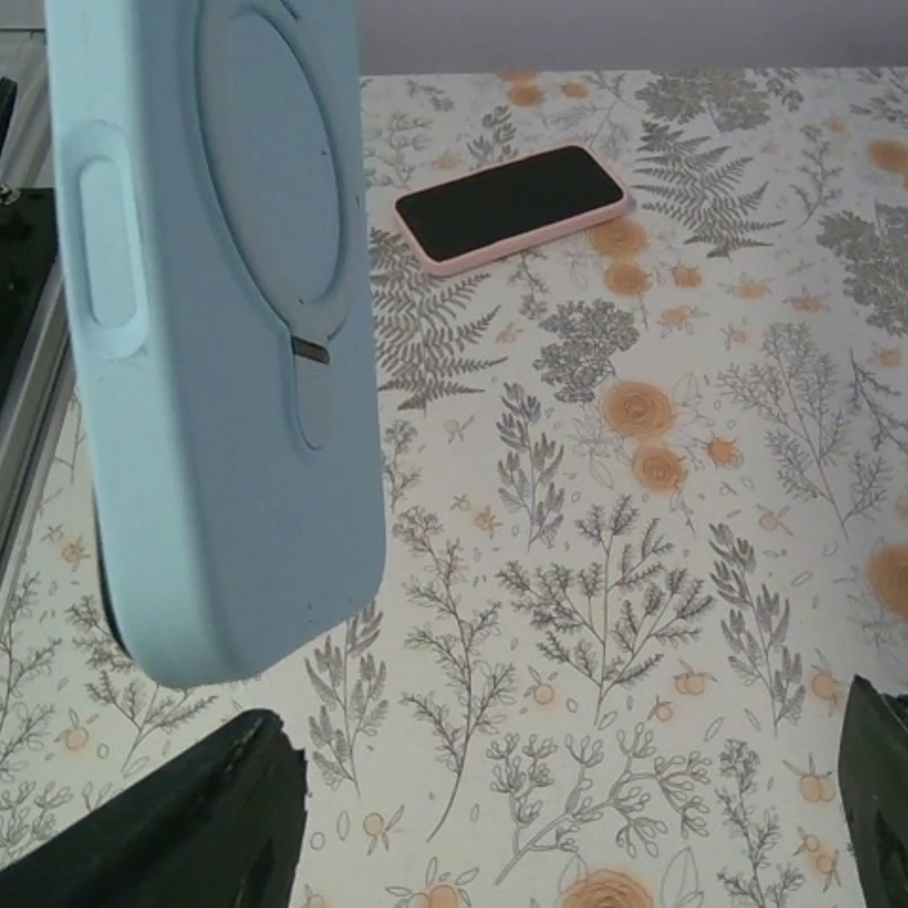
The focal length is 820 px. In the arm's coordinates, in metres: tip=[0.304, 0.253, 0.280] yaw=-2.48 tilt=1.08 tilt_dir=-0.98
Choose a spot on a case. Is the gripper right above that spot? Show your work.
Case: pixel (220, 322)
Going straight down, the gripper lands: below the image
Error right in the image ~ -0.048 m
Error up in the image ~ 0.045 m
Image right, in the arm's axes = (cos(yaw), sin(yaw)) = (cos(-2.48), sin(-2.48)) = (-0.789, -0.614)
Image up, in the arm's axes = (-sin(yaw), cos(yaw)) = (0.614, -0.789)
Move = error right * image right + error up * image up = -0.048 * (-0.789, -0.614) + 0.045 * (0.614, -0.789) = (0.066, -0.006) m
Goal = tip + move = (0.304, 0.253) + (0.066, -0.006) = (0.370, 0.247) m
Distance to move = sqrt(0.066**2 + (-0.006)**2) = 0.066 m
Lined up (within 0.02 m)? 0.066 >= 0.02, so no
